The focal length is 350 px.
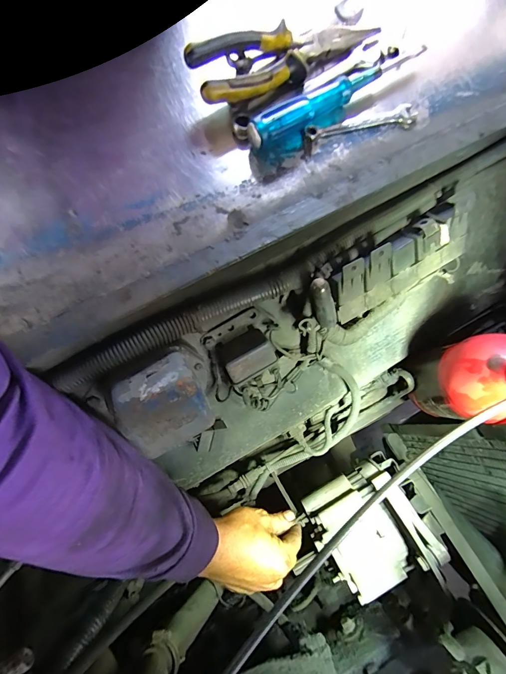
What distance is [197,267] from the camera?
0.28 meters

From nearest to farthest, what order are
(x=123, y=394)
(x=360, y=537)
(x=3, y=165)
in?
1. (x=123, y=394)
2. (x=3, y=165)
3. (x=360, y=537)

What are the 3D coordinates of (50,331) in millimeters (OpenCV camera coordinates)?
(-153, -4, 263)

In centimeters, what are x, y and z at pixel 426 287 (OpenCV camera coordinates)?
(20.8, -5.9, 41.6)

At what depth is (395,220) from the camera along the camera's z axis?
329 mm

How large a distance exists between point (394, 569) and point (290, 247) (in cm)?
38.2

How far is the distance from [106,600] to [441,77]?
0.62m

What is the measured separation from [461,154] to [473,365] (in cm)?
19.9

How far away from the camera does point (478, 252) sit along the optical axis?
43.0 cm

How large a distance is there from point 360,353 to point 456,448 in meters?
0.23

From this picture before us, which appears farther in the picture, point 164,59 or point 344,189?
point 164,59

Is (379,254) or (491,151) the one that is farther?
(491,151)

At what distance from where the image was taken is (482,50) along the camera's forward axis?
366mm

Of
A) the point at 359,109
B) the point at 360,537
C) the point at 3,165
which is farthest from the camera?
the point at 360,537

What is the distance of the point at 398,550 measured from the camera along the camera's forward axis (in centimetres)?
39.9

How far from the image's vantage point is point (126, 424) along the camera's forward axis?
0.24 m

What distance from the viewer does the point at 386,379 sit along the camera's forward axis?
19.21 inches

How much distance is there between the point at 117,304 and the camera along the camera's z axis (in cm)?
26.9

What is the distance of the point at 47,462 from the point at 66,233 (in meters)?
0.18

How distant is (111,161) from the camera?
0.31 m

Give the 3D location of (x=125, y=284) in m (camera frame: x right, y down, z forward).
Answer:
(-0.101, -0.042, 0.276)

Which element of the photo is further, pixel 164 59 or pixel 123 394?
pixel 164 59

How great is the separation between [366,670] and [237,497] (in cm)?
25.2
